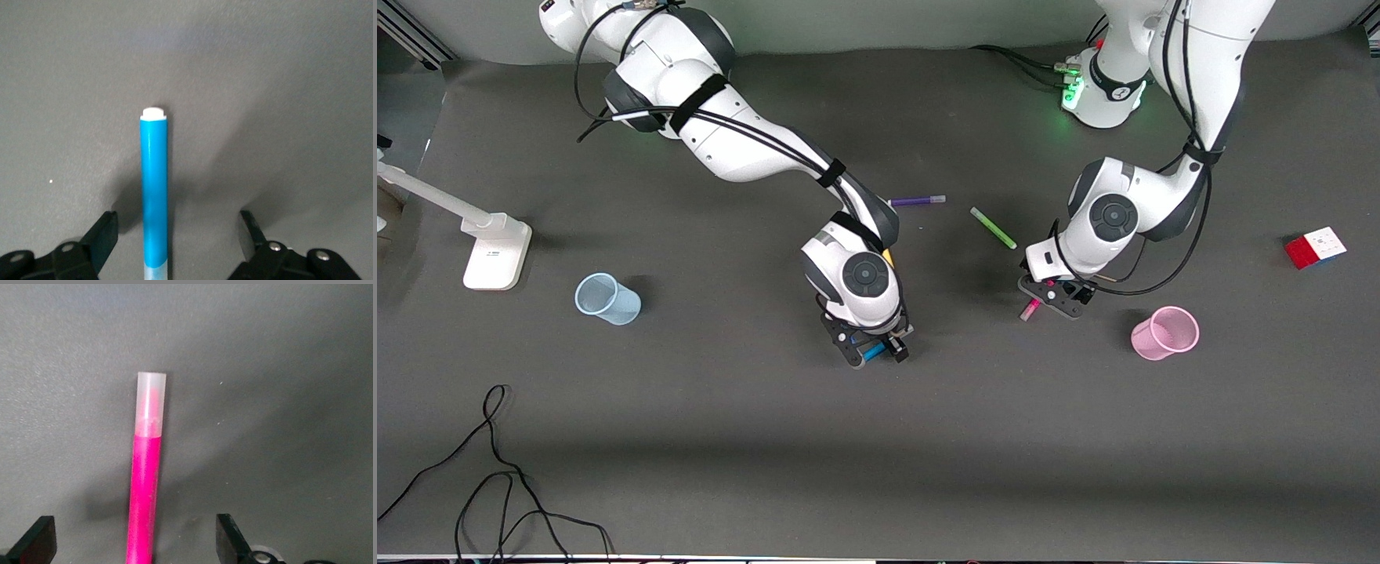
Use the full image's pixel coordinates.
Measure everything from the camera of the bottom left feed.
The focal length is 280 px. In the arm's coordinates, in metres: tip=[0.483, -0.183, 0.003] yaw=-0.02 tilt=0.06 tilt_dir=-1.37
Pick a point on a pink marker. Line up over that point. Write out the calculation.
Pink marker: at (146, 504)
Going straight down, the gripper lands at: (137, 532)
Gap right in the image ~ 0.006 m
Gap up in the image ~ 0.018 m
Image right, in the arm's axes = (cos(yaw), sin(yaw)) = (cos(-0.02), sin(-0.02)) = (1.000, -0.020)
Image up, in the arm's axes = (-sin(yaw), cos(yaw)) = (0.020, 1.000)
Move = gap right * image right + gap up * image up = 0.006 * (1.000, -0.020) + 0.018 * (0.020, 1.000) = (0.006, 0.018) m
New position = tip + move = (0.483, -0.183) + (0.006, 0.018) = (0.489, -0.165) m
Length of the move = sqrt(0.006**2 + 0.018**2) = 0.019 m
Lined up already (within 0.02 m)? 0.019 < 0.02, so yes
